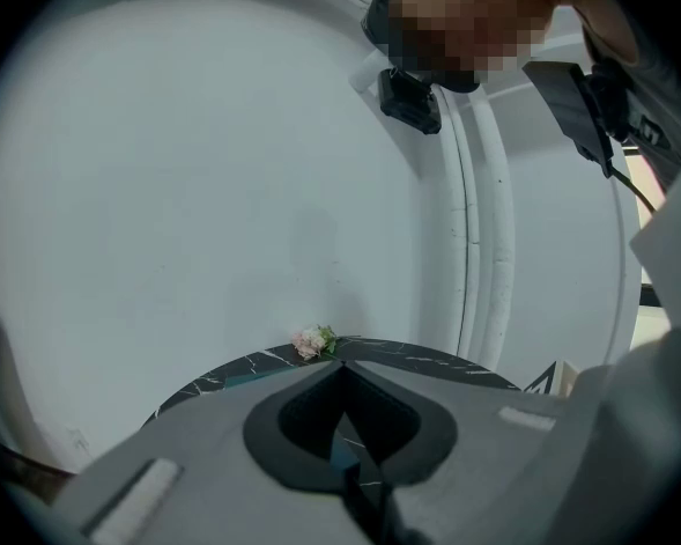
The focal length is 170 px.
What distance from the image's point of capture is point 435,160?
34.88 inches

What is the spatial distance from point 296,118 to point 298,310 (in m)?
0.718

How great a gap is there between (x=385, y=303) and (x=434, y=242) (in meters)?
0.480

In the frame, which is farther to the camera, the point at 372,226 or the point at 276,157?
the point at 372,226

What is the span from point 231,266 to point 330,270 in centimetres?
33.2

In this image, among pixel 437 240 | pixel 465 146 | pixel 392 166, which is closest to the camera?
pixel 465 146

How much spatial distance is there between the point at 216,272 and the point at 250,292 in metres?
0.113

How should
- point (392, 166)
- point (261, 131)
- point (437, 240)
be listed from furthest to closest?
point (437, 240), point (392, 166), point (261, 131)

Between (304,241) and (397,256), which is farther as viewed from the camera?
(397,256)

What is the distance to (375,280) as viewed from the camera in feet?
2.537

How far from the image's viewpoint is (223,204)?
0.430m

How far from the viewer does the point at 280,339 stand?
0.545 metres

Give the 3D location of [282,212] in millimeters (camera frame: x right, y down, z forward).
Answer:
(-187, -195, 533)

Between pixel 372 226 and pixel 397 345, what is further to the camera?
pixel 372 226

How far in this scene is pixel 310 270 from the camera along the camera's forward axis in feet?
1.959

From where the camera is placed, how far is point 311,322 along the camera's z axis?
0.607 m

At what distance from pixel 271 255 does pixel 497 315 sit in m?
0.816

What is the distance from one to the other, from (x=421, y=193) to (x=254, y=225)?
97.0 cm

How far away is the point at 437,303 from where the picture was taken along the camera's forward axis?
0.935m

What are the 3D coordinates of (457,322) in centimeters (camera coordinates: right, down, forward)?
(48.9, 20.8, 63.9)

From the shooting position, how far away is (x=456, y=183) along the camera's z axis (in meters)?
0.611

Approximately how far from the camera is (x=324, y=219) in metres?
0.619

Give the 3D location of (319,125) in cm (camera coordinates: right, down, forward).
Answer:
(-8.4, -59.6, 58.3)
